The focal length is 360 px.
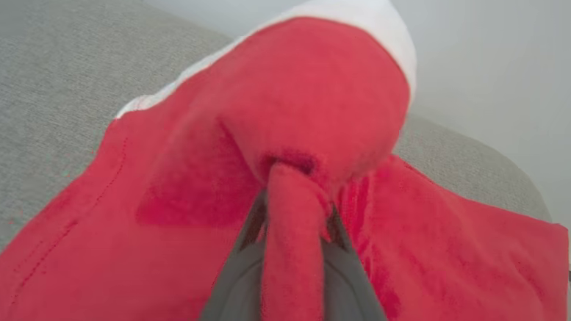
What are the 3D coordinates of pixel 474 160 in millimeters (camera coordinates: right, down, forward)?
(181, 0, 337)

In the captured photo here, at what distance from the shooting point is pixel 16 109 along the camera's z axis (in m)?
0.219

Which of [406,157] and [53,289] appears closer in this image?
[53,289]

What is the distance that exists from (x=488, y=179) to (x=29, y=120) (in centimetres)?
35.5

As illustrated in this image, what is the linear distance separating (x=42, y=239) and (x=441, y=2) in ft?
1.359

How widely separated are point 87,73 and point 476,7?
0.378 meters

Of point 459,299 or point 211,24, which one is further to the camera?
point 211,24

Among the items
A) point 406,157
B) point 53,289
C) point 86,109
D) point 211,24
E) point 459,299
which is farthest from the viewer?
point 211,24

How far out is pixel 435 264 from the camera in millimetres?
203

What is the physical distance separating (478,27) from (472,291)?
0.318m

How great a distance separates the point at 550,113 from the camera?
447 mm

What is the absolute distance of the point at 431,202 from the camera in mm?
225

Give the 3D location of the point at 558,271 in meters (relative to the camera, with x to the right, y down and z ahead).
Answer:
(0.185, 0.075, 0.227)

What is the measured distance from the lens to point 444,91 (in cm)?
46.3

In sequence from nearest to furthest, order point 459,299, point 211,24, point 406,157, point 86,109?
point 459,299 < point 86,109 < point 406,157 < point 211,24

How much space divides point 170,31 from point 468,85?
354 millimetres

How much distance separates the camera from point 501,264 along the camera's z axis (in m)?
0.212

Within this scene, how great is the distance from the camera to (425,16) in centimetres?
40.4

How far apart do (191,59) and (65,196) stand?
145 mm

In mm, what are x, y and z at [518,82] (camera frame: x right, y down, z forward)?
(285, -96, 430)

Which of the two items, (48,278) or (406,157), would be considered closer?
(48,278)

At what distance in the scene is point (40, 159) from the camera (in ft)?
0.670

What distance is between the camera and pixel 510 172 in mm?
344
